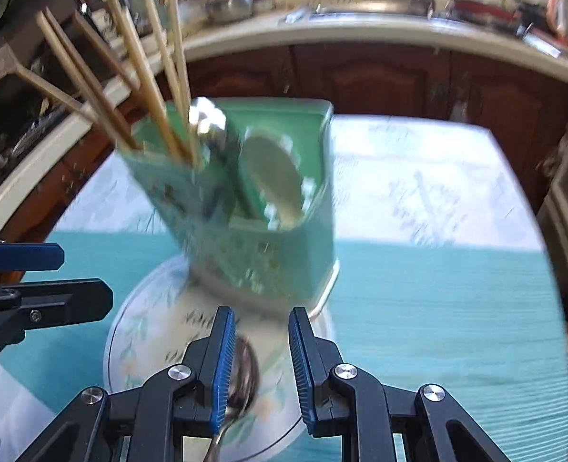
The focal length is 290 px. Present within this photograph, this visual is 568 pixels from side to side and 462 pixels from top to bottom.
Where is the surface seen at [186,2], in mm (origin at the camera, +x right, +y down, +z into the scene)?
(-315, -804, 749)

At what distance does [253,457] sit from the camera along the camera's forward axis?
0.157 metres

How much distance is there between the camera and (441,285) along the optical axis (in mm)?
218

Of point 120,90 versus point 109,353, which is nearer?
point 109,353

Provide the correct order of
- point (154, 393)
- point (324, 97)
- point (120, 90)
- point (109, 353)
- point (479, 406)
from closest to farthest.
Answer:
point (154, 393)
point (479, 406)
point (109, 353)
point (120, 90)
point (324, 97)

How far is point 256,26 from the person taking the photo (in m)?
0.660

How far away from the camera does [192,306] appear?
24.6cm

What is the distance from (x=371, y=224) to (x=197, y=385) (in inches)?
9.26

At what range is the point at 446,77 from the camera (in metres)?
0.556

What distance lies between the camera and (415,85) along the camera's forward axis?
1.976 ft

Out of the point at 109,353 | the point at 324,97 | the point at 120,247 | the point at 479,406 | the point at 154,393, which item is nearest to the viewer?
the point at 154,393

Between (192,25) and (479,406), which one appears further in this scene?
(192,25)

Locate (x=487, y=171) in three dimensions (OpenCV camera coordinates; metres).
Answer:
(0.253, -0.076, 0.295)

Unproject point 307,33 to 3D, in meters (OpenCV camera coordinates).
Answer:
(0.064, -0.467, 0.579)

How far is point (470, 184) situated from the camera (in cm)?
28.6

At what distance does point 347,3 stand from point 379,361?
118.9cm

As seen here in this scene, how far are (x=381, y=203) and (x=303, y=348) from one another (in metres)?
0.230

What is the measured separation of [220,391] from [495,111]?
0.830 m

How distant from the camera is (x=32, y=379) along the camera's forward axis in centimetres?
20.8

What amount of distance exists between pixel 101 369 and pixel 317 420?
248 millimetres

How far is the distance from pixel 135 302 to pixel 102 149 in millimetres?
481

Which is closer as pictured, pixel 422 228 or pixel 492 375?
pixel 492 375

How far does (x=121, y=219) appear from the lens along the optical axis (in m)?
0.352
